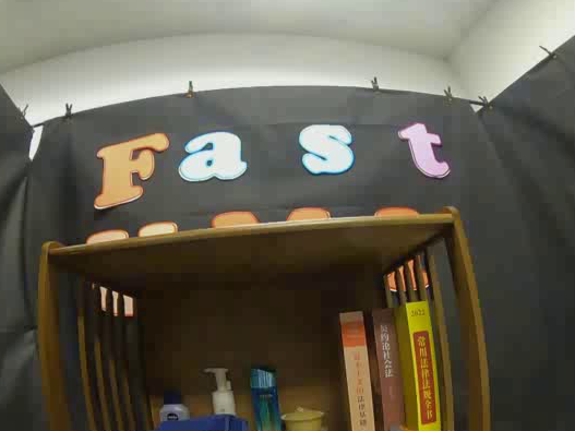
### How far does point [369, 67] sit from the small cup at pixel [303, 423]?
244.6 cm

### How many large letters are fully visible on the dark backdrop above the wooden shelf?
There are four fully visible large letters.

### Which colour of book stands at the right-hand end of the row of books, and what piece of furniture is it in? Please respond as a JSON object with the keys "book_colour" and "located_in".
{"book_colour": "yellow", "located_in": "wooden shelf unit"}

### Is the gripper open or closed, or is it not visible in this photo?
Gripper not visible

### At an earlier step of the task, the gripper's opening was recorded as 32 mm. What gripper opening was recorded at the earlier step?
The recorded gripper opening was 32 mm.

### How far does the wooden cabinet at pixel [265, 348] sit from the spot at pixel [195, 429]?
27.6 cm

